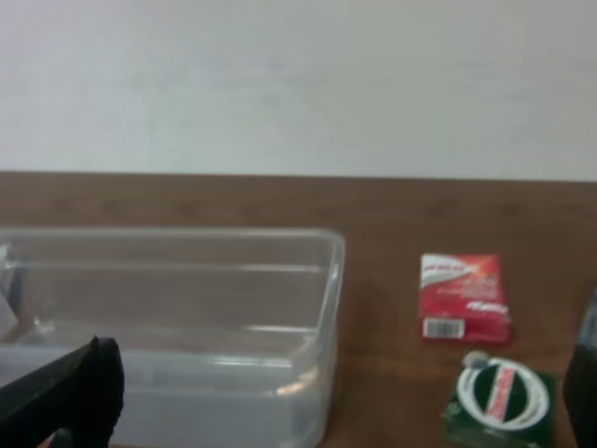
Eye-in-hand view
**Which one is more distant from the lens: the point at x=512, y=440 or the point at x=290, y=82?
[1] the point at x=290, y=82 [2] the point at x=512, y=440**
[1]

**Please tell me the depth of the point at x=484, y=115 as seen from the camera.
[1] 35.3 inches [2] 21.4 inches [3] 7.9 inches [4] 13.0 inches**
[2]

**What's the depth of the point at x=402, y=216 in this frame?
[1] 21.0 inches [2] 45.5 inches**
[1]

**Length of the straight line joining the point at x=512, y=440 and the point at x=484, y=115?
[1] 27.3 inches [2] 16.0 inches**
[2]

**Find the distance between the point at x=177, y=43 and the point at x=290, y=82.
[1] 6.3 inches [2] 3.5 inches**
[1]

